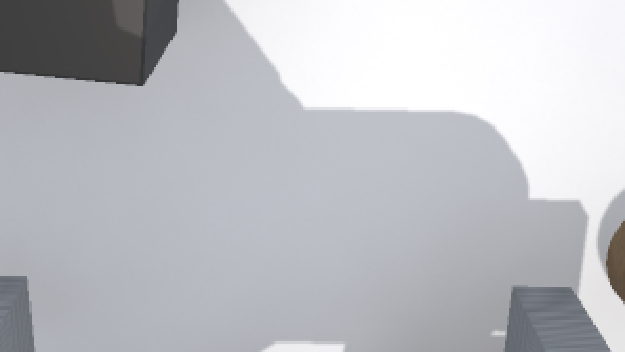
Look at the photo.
### How far from the camera would you say the surface at x=613, y=129 is?
(A) 12 centimetres
(B) 18 centimetres
(B) 18 centimetres

### Judging from the image, how far is the surface at x=70, y=296 from the surface at x=613, y=123?
(A) 5 centimetres
(B) 11 centimetres
(C) 1 centimetre
(D) 2 centimetres
(B) 11 centimetres

### Compute the depth of the surface at x=173, y=344 in camera coordinates.
(A) 19 centimetres
(B) 4 centimetres
(C) 2 centimetres
(D) 9 centimetres
(A) 19 centimetres

### Guess how far the surface at x=461, y=294 is from the lens.
(A) 19 centimetres
(B) 7 centimetres
(C) 11 centimetres
(D) 4 centimetres
(A) 19 centimetres

### is the camera less than 30 centimetres away from the surface at x=70, y=296
(A) Yes
(B) No
(A) Yes

### How much distance lies between the surface at x=461, y=294 and the surface at x=173, y=344, point to point?
(A) 6 centimetres
(B) 3 centimetres
(A) 6 centimetres

### Is the surface at x=613, y=123 less than 30 centimetres away from where the picture was taken?
(A) No
(B) Yes
(B) Yes

